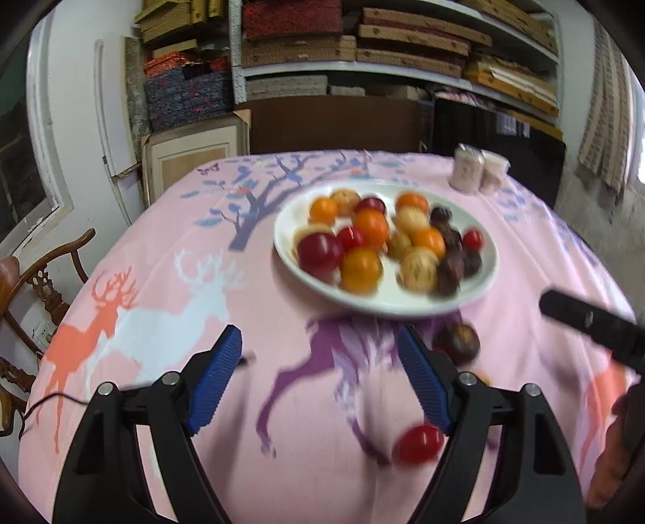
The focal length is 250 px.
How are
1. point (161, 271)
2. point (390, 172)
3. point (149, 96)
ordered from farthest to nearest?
point (149, 96)
point (390, 172)
point (161, 271)

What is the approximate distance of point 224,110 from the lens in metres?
1.046

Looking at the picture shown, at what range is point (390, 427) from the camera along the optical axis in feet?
0.453

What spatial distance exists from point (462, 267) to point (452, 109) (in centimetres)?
107.0

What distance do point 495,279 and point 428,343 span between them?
0.450 ft

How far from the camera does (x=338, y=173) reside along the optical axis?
0.476 m

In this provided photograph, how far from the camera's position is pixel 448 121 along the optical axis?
2.871ft

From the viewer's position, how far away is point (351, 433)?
137mm

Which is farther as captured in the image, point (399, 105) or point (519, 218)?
point (399, 105)

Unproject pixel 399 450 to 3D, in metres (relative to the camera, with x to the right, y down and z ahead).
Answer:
(0.049, 0.113, 0.115)

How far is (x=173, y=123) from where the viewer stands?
3.479 feet

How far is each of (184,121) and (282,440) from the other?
149.4 centimetres

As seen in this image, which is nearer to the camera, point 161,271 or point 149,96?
point 161,271

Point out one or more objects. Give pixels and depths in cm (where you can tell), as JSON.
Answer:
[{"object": "dark passion fruit", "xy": [459, 343], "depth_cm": 16.2}, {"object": "white plate", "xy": [479, 292], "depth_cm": 17.7}, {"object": "red tomato", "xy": [418, 443], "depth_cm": 10.9}, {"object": "wooden chair", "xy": [44, 282]}]

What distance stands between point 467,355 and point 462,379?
11.3 centimetres

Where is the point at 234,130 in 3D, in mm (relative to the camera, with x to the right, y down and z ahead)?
(-400, -640, 1000)

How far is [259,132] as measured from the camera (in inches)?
40.54

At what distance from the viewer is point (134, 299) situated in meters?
0.216
